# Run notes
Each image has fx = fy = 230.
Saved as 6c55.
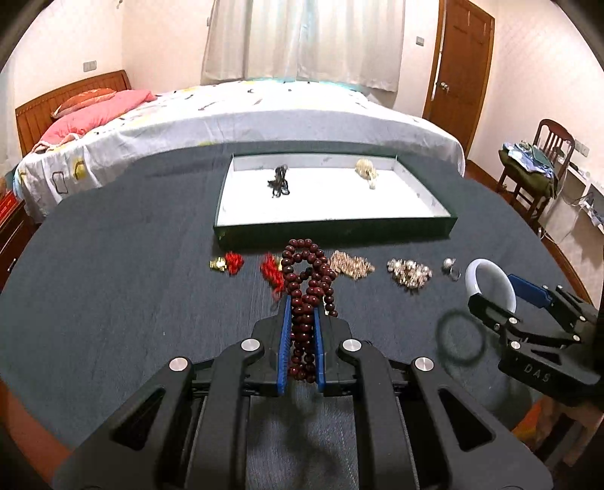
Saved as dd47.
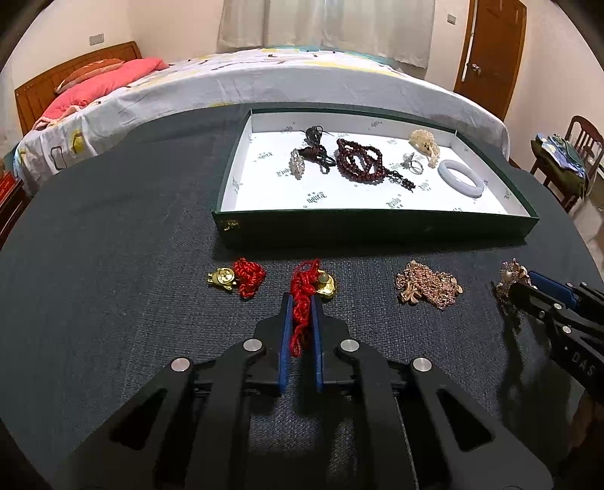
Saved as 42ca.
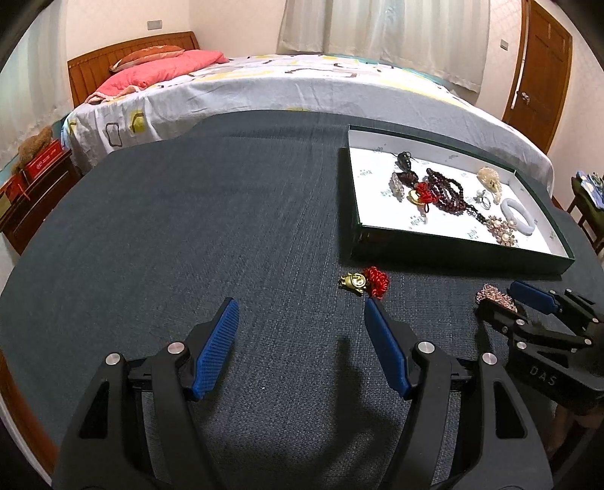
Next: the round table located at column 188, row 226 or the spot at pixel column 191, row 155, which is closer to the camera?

The round table located at column 188, row 226.

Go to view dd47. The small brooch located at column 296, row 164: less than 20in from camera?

Yes.

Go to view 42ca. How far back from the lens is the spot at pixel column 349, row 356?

5.2in.

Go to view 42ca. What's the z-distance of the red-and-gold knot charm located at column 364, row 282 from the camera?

6.4in.

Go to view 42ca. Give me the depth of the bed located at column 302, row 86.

18.7in.

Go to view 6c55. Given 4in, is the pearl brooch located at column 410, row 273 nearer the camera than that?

No.

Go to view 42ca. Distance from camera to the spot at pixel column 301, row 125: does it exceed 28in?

No.

